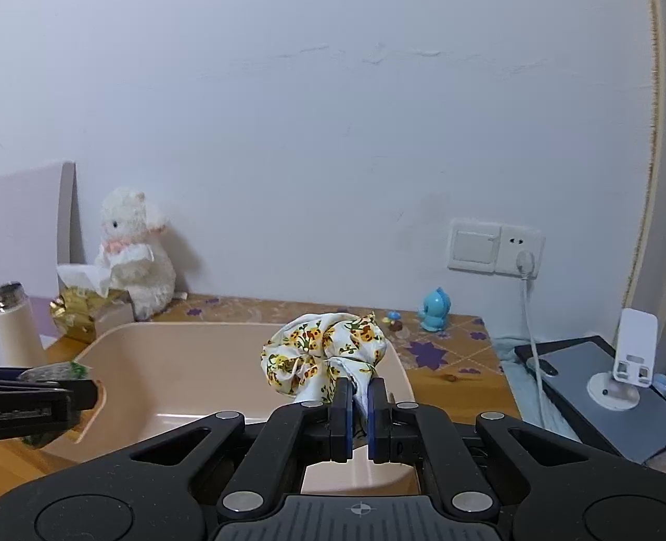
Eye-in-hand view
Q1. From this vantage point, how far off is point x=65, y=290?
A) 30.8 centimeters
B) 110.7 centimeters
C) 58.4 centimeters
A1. C

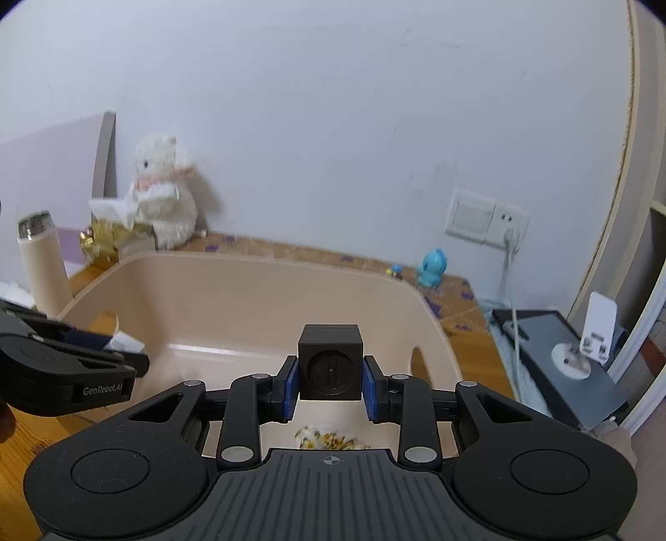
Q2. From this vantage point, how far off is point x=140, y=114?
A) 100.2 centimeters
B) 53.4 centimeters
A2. B

